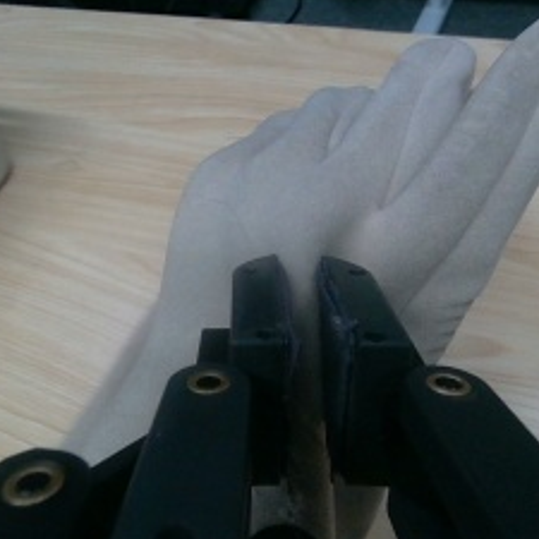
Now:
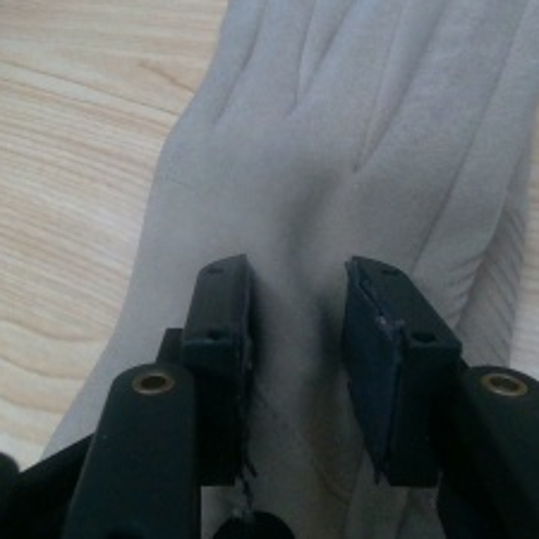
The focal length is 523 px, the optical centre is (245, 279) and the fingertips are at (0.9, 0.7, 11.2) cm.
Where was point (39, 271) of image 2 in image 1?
[57, 391]
